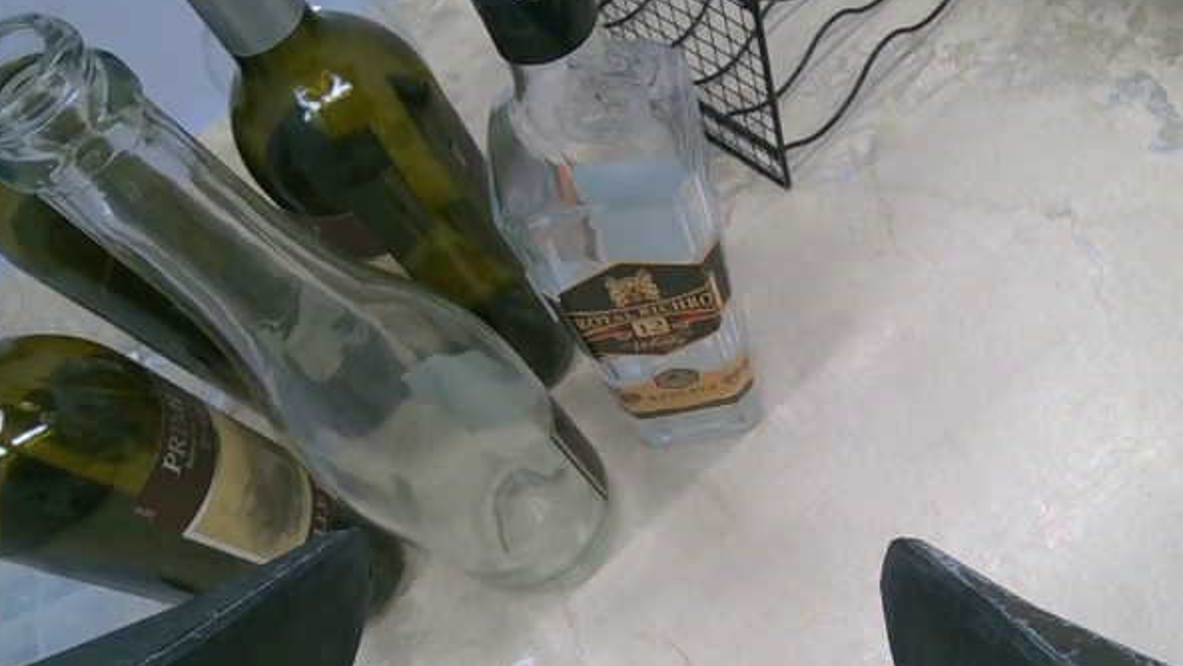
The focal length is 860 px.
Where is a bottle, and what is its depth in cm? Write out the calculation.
Pixel: (595, 146)
Edges: (493, 201), (705, 155)
Apparent size = sqrt((705 - 493)^2 + (201 - 155)^2) = 217 px
True size: about 6.6 cm
Depth = focal length * true size / apparent size = 860 * 6.6 / 217 = 26.2 cm
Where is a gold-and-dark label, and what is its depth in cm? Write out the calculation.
Pixel: (641, 310)
Edges: (572, 324), (728, 291)
Apparent size = sqrt((728 - 572)^2 + (324 - 291)^2) = 159 px
True size: about 5.7 cm
Depth = focal length * true size / apparent size = 860 * 5.7 / 159 = 30.8 cm
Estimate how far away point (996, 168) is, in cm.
45.2
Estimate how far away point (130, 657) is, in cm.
8.8
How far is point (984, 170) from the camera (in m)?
0.453
